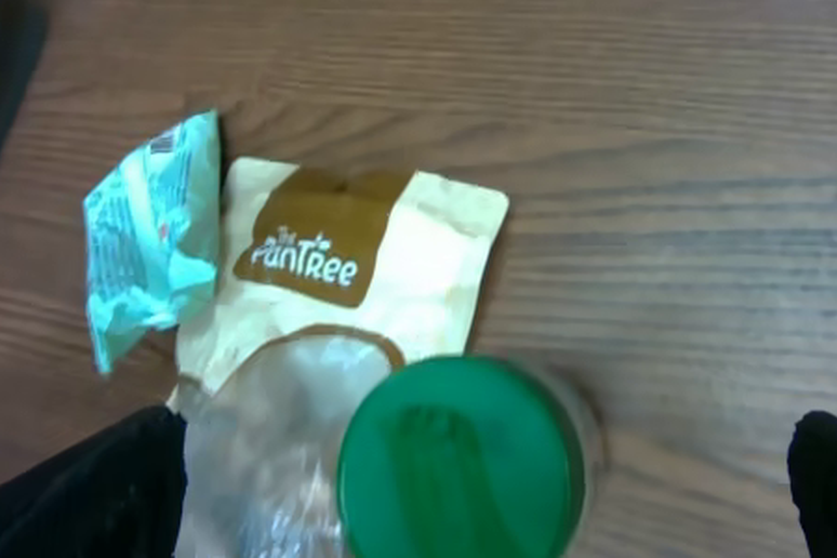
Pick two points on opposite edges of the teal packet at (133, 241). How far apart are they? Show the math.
True span ≈ 5.8 cm
Edge pixels: (88, 241), (218, 241)
Span in the image = 218 - 88 = 130 px
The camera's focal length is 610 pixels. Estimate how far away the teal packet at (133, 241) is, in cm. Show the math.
Distance = focal length · true span / span in the image = 610 · 5.8 / 130 = 27.2 cm
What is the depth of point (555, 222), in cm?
25.7
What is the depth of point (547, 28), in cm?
28.3
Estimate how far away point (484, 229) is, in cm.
24.2
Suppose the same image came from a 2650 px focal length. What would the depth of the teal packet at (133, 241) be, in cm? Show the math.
Distance = focal length · true span / span in the image = 2650 · 5.8 / 130 = 118.2 cm
